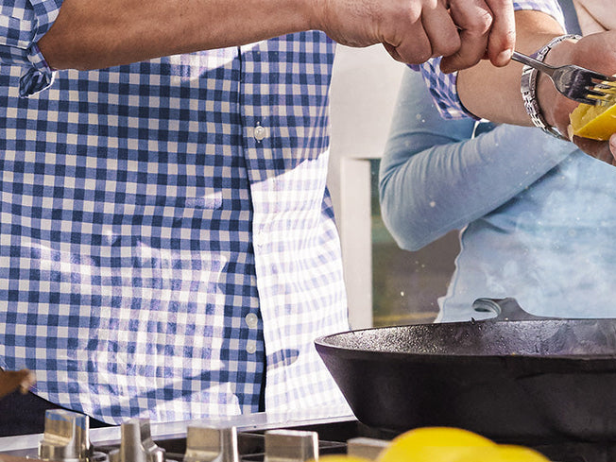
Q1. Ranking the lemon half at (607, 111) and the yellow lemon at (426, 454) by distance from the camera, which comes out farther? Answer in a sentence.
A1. Checking the lemon half at (607, 111) against the yellow lemon at (426, 454), the farther from the camera turns out to be the lemon half.

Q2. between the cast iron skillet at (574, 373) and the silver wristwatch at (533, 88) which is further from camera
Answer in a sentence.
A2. In terms of distance to the camera, between the cast iron skillet at (574, 373) and the silver wristwatch at (533, 88) the larger belongs to the silver wristwatch.

